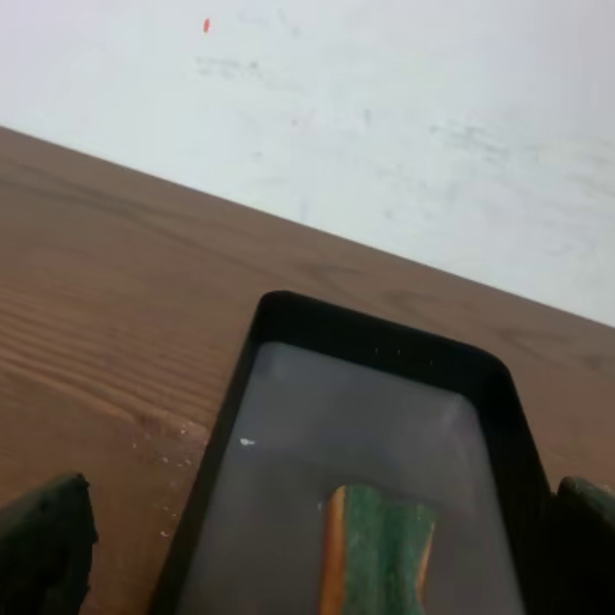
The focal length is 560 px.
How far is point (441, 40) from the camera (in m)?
0.51
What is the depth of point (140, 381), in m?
0.35
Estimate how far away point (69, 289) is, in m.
0.40
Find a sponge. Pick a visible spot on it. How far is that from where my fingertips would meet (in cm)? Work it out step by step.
Where the fingertips would meet: pixel (318, 505), depth ≈ 9.5 cm
Sponge: pixel (373, 547), depth ≈ 26.2 cm
Forward = object depth − fingertip depth = 26.2 − 9.5 = 16.7 cm
Right of the fingertips ≈ 2.4 cm
Down from the fingertips ≈ 7.9 cm
Distance = √(forward² + right² + down²) = √(16.7² + 2.4² + 7.9²) = 18.6 cm
